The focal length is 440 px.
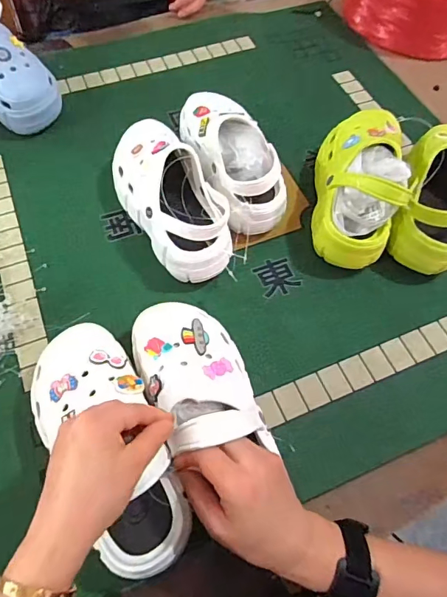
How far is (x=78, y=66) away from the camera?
80.2cm

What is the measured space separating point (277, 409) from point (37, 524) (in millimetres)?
302

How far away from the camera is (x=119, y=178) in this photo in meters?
0.624

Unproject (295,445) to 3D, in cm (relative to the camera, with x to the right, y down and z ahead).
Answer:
(8.3, 16.8, 51.7)

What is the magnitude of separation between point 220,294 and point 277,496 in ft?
0.953

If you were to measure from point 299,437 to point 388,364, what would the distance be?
0.497ft

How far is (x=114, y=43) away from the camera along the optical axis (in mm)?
848

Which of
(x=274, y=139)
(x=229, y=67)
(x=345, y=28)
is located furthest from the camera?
(x=345, y=28)

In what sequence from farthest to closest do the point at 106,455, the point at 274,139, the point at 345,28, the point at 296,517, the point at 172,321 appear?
1. the point at 345,28
2. the point at 274,139
3. the point at 172,321
4. the point at 296,517
5. the point at 106,455

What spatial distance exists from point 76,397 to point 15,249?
281 mm

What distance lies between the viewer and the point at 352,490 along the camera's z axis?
0.503 meters

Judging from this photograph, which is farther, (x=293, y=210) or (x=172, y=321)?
(x=293, y=210)

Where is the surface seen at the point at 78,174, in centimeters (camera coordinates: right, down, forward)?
(-23.0, -19.7, 69.1)

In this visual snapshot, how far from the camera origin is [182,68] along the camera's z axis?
0.815 meters

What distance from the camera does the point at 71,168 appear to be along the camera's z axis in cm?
69.6

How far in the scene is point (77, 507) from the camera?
0.297 metres

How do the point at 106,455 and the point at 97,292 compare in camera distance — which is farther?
the point at 97,292

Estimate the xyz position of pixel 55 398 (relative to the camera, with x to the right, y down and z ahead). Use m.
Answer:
(-0.171, 0.101, 0.455)

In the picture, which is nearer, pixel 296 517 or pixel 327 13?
pixel 296 517

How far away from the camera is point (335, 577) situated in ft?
1.184

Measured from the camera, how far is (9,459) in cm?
50.0

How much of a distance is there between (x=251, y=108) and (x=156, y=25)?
0.294 m

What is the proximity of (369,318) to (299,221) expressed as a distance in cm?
17.8
